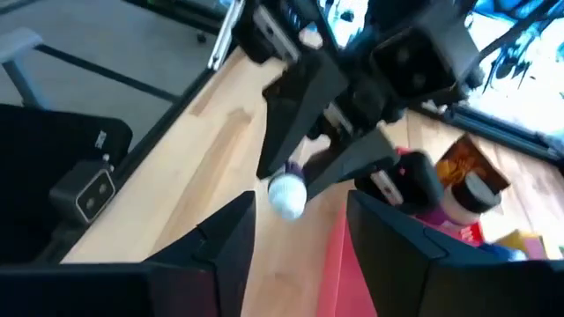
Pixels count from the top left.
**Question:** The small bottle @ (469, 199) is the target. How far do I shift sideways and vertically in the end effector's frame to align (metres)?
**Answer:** 0.195 metres to the right and 0.097 metres down

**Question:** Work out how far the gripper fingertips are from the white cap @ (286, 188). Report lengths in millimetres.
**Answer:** Around 16 millimetres

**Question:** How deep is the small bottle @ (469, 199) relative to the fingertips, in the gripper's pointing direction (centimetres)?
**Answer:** Around 18.0 centimetres

